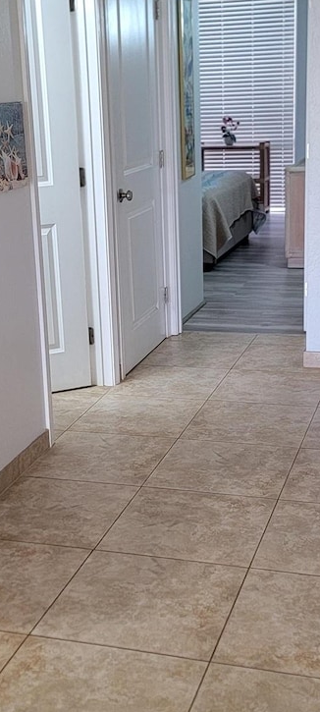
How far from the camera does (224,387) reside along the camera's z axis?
4.65 meters

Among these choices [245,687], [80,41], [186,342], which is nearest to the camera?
[245,687]

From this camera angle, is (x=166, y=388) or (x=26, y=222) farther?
(x=166, y=388)

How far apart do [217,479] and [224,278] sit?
3842mm

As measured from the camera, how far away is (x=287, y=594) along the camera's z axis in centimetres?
275

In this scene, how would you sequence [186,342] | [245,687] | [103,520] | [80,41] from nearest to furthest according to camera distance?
[245,687]
[103,520]
[80,41]
[186,342]

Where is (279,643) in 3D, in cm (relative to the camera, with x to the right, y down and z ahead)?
(32, 76, 250)

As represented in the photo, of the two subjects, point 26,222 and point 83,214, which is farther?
point 83,214

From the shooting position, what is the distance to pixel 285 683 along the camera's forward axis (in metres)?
2.34

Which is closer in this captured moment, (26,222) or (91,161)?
(26,222)

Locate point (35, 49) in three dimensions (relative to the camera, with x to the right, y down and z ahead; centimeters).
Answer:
(-55, -136, 417)

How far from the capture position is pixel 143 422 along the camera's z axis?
4.22 meters

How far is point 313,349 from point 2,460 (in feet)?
6.58

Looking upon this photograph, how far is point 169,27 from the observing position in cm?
518

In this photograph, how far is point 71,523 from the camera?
129 inches

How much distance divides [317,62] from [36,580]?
2.91m

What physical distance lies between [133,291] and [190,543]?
2154mm

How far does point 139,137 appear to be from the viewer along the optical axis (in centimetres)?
494

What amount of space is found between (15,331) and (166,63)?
232 cm

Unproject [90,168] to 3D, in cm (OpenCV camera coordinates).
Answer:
(-33, -89, 443)

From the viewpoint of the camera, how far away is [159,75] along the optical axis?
519 cm

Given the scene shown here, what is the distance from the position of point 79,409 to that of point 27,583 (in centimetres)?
164

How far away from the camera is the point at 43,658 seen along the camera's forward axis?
2.48m
